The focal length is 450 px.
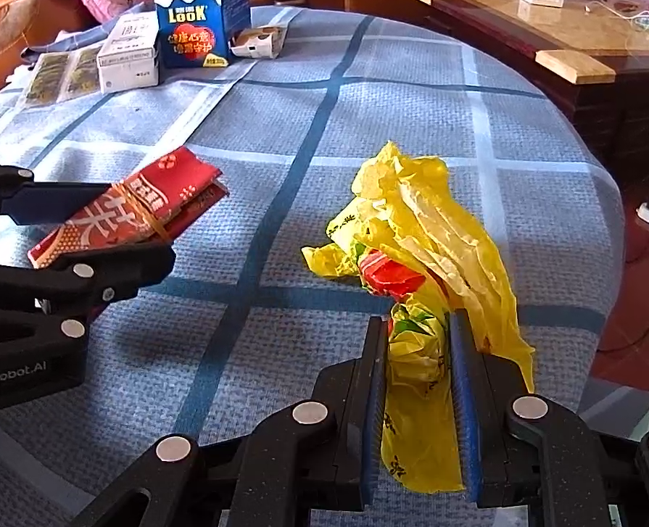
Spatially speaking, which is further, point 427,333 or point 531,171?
point 531,171

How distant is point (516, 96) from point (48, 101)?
0.409 meters

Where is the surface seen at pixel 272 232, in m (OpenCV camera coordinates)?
(-0.024, -0.014, 0.204)

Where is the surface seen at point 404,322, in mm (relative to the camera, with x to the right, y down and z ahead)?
(20, 15, 113)

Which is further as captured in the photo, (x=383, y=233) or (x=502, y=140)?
(x=502, y=140)

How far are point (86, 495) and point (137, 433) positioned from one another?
0.030 meters

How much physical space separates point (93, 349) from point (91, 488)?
6.0 centimetres

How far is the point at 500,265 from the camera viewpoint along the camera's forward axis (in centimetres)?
12.2

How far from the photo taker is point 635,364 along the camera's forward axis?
75.1cm

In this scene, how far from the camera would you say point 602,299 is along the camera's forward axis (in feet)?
0.517

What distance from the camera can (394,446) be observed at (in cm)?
10.6

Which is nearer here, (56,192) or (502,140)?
(56,192)

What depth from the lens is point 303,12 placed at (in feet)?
1.445

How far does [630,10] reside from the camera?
115.4 cm

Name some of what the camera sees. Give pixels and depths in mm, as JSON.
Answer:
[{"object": "coffee table", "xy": [592, 44], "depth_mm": 879}, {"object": "crumpled yellow plastic bag", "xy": [418, 238], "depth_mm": 124}]

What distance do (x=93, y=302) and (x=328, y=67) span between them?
0.908 ft

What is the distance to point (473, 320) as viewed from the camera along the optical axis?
116 millimetres

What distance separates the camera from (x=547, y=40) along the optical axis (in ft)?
2.879
